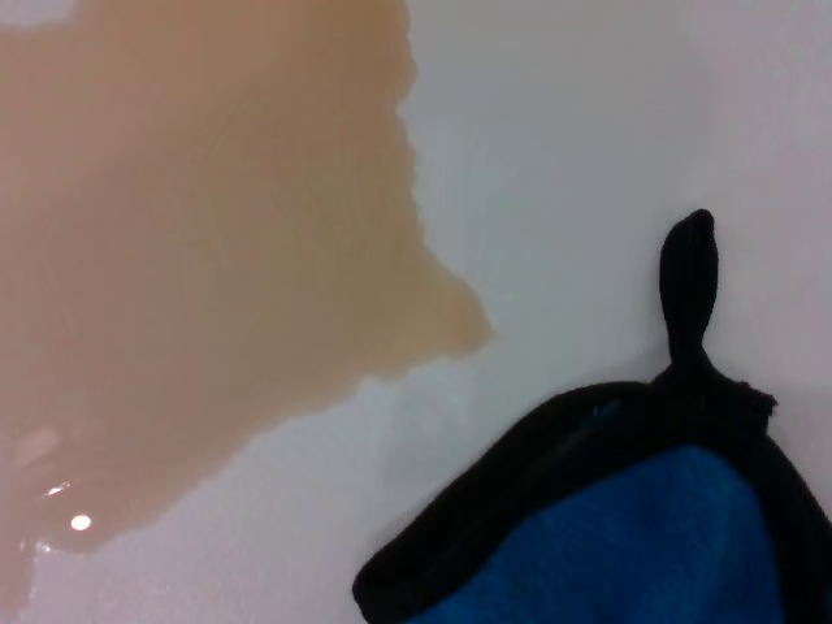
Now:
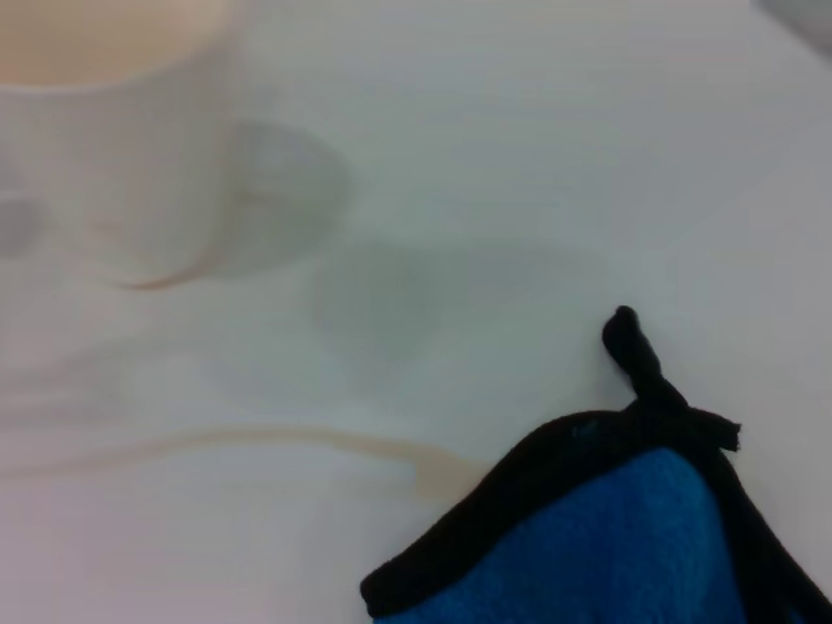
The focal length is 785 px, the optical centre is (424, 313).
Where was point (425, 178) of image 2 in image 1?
out of view
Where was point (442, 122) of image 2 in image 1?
out of view
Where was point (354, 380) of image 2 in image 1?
out of view
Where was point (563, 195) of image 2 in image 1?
out of view
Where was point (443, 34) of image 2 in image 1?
out of view
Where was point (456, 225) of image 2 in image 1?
out of view
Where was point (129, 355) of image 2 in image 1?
out of view
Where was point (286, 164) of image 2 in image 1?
out of view
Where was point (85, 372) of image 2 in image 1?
out of view
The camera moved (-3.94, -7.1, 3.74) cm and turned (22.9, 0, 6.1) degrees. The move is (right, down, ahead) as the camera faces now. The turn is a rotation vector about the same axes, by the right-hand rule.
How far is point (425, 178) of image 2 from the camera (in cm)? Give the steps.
Match in image 1: out of view, so can't triangulate
Depth ≈ 24.6 cm
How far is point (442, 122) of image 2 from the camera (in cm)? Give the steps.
Match in image 1: out of view, so can't triangulate
Depth ≈ 26.1 cm
